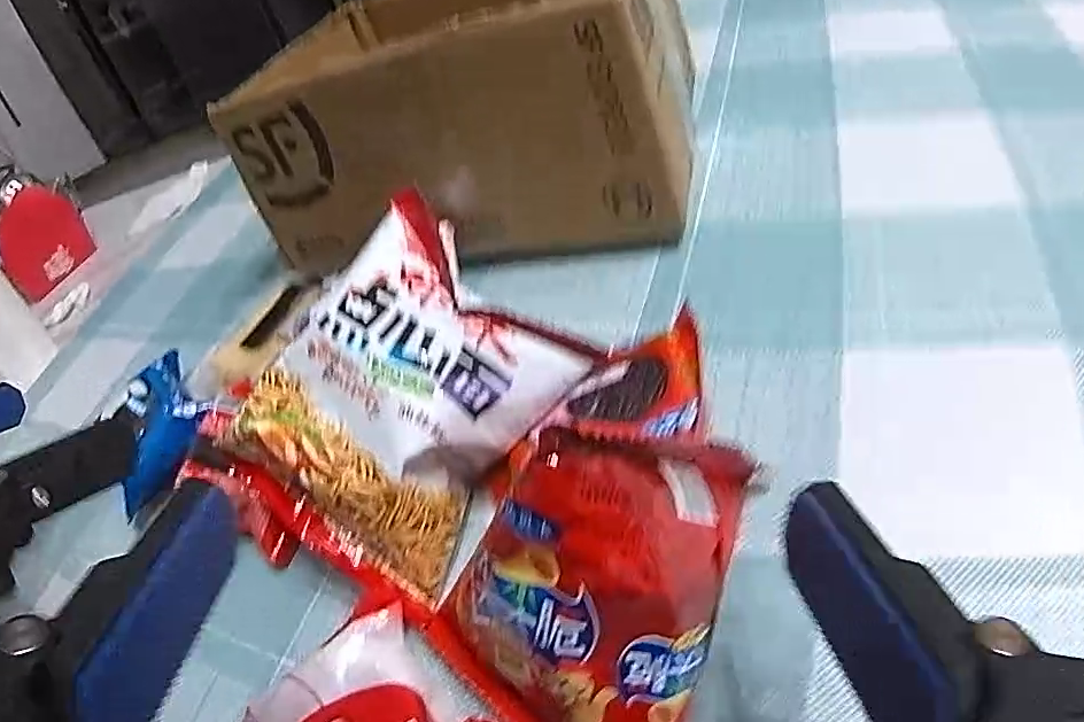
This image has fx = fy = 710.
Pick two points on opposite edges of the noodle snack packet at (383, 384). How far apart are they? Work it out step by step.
Physical span ≈ 7.6 cm
Opposite edges: (305, 325), (491, 466)
Span in pixels = √((491 - 305)² + (466 - 325)²) = 233 px
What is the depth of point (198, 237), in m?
0.555
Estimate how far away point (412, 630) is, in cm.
19.8
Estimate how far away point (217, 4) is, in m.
2.275
